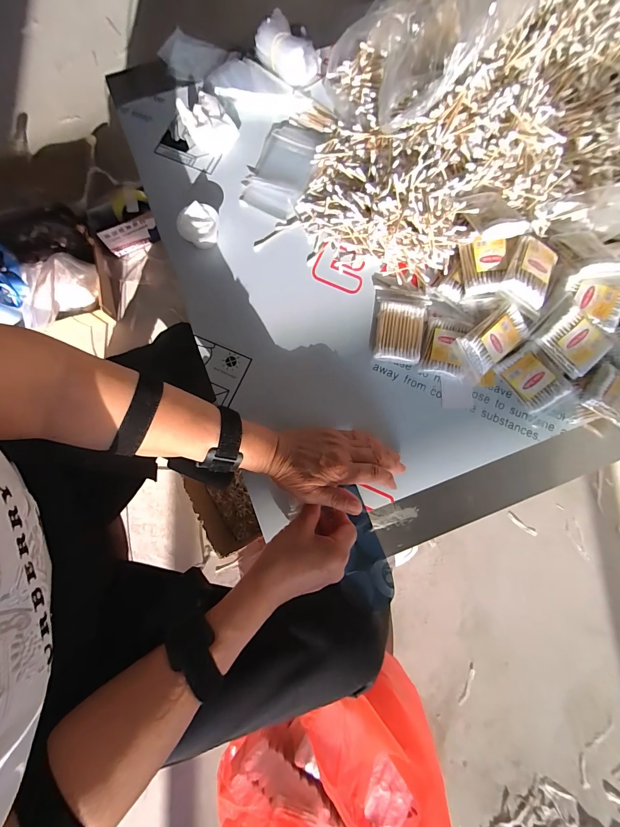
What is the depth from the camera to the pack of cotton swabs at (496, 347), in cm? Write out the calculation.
Edges: (462, 370), (525, 315)
Actual size across the line of sight ≈ 10.4 cm
Apparent size = √((525 - 462)² + (370 - 315)²) = 84 px
Focal length ≈ 330 px
Distance from the camera = focal length · actual size / apparent size = 330 · 10.4 / 84 = 40.9 cm
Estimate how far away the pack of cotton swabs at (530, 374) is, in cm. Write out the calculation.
Edges: (515, 351), (558, 404)
Actual size across the line of sight ≈ 8.4 cm
Apparent size = √((558 - 515)² + (404 - 351)²) = 68 px
Distance from the camera = focal length · actual size / apparent size = 330 · 8.4 / 68 = 40.8 cm
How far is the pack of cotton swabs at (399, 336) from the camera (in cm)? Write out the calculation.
Edges: (402, 303), (394, 362)
Actual size across the line of sight ≈ 7.7 cm
Apparent size = √((402 - 394)² + (362 - 303)²) = 60 px
Distance from the camera = focal length · actual size / apparent size = 330 · 7.7 / 60 = 42.4 cm
